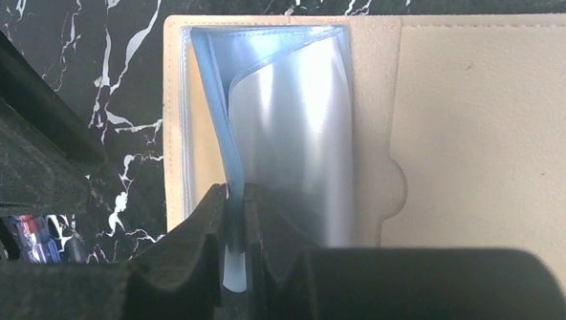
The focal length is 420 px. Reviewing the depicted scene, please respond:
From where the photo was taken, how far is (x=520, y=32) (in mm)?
115

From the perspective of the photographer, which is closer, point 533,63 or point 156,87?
point 533,63

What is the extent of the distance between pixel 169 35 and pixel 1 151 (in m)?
0.09

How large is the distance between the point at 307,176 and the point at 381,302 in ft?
0.34

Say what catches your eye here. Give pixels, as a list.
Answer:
- clear bluish sleeve [284, 144]

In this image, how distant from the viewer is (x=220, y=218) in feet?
0.37

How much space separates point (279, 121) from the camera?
0.13 meters

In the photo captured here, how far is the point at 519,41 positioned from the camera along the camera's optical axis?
116 mm

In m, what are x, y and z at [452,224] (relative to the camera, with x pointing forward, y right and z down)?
(0.137, 0.053, 0.020)

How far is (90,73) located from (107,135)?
3.5 cm

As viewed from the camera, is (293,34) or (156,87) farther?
(156,87)

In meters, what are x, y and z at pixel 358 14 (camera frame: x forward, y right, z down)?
(0.135, 0.024, -0.047)

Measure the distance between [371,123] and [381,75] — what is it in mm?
16

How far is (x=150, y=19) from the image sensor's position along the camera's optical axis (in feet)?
0.59

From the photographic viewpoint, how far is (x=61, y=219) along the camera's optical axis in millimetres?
258

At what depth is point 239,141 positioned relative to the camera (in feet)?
0.46

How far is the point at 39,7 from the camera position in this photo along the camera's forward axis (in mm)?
221
